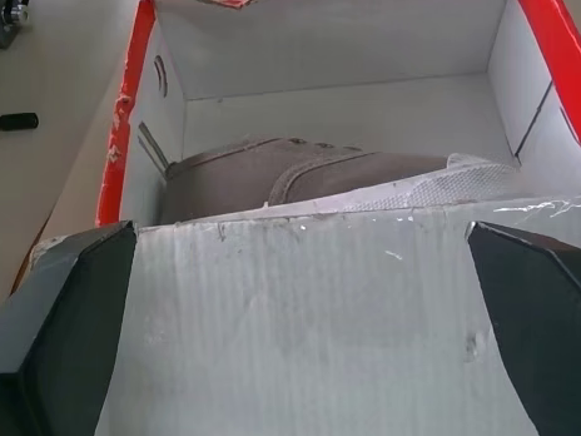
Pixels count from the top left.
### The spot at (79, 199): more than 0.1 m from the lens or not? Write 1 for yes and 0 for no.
1

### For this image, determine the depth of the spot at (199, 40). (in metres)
Roughly 0.281 m.

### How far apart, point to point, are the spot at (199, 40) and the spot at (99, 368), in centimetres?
Roughly 23.9 cm.

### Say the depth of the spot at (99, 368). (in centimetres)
Close to 8.0 cm.

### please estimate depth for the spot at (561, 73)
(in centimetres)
The camera is 21.9 cm from the spot at (561, 73).

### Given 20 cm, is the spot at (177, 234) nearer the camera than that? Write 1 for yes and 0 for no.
1

